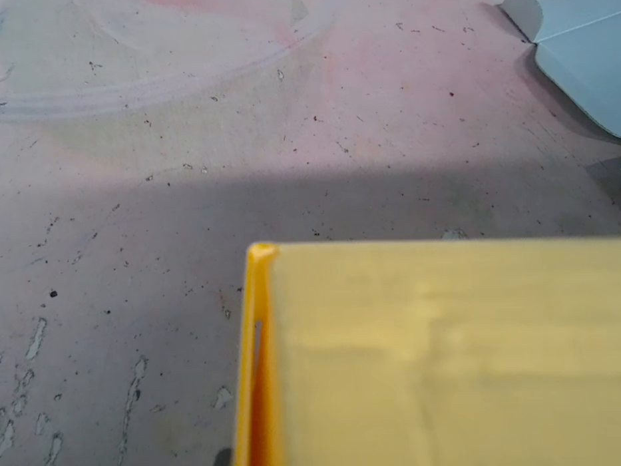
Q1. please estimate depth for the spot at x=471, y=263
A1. 0.061 m

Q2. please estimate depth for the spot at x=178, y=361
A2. 0.193 m

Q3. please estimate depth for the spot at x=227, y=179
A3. 0.238 m

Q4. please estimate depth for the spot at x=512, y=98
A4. 0.330 m

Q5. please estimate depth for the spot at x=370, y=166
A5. 0.269 m

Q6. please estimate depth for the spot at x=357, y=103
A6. 0.288 m

